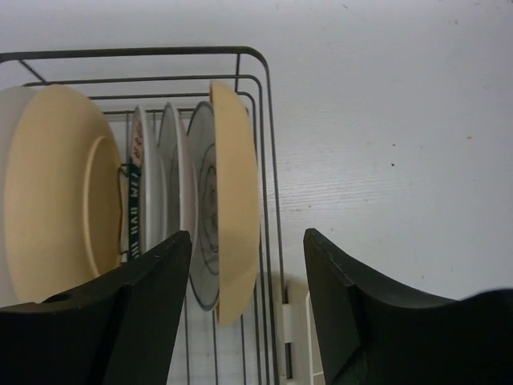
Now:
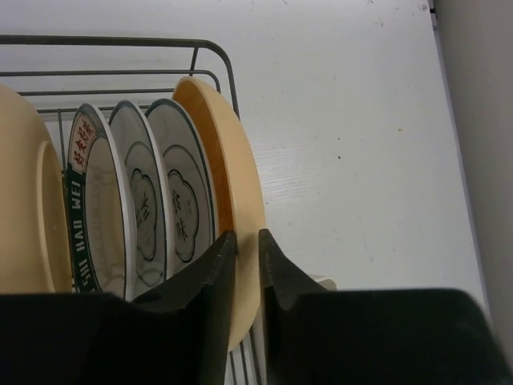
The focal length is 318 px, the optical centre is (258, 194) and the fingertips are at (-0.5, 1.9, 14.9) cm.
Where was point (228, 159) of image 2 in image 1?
[218, 154]
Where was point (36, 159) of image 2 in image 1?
[88, 152]
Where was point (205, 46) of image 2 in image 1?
[246, 52]
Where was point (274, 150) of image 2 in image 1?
[321, 154]
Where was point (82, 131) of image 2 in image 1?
[138, 130]
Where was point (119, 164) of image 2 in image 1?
[149, 159]
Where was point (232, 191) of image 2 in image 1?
[218, 185]
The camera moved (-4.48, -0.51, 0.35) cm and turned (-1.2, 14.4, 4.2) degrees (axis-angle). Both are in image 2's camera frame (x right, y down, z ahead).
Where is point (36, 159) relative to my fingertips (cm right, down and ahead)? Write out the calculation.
Same point in image 1: (88, 152)
Lens distortion: small
With the camera's turn undone = (88, 152) rotated by (1.2, -14.4, -4.2) degrees = (-38, 155)
Shift in x = -38 - 36 = -74 px
Pixels from centre = -38 - 258 = -296 px
Depth = (focal length * move right - pixels from centre * move ahead) / shift = (318 * (-4.48) - (-296) * 0.35) / (-74) = (-1424.64 - (-103.6)) / (-74) = -1321.04 / (-74) = 17.9 cm
Right of the camera ~ -12.7 cm
Down from the camera ~ -2.0 cm
From the fingertips = (right, down, depth) - fingertips = (-12.7, -2.0, 17.9) - (-0.5, 1.9, 14.9) = (-12.2, -3.9, 3.0) cm
Between the fingers? no
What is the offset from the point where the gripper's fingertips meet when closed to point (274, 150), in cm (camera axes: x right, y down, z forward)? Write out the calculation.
Same point in image 1: (321, 154)
Lens distortion: small
With the camera's turn undone = (321, 154) rotated by (1.2, -14.4, -4.2) degrees = (237, 146)
Shift in x = 237 - 274 = -37 px
Pixels from centre = 237 - 258 = -21 px
Depth = (focal length * move right - pixels from centre * move ahead) / shift = (318 * (-4.48) - (-21) * 0.35) / (-37) = (-1424.64 - (-7.35)) / (-37) = -1417.29 / (-37) = 38.3 cm
Right of the camera = (x - centre x) * depth / focal length = (274 - 258) * 38.3 / 318 = 1.9 cm
Down from the camera = (y - centre y) * depth / focal length = (150 - 194) * 38.3 / 318 = -5.3 cm
From the fingertips = (right, down, depth) - fingertips = (1.9, -5.3, 38.3) - (-0.5, 1.9, 14.9) = (2.4, -7.2, 23.4) cm
Between the fingers? no
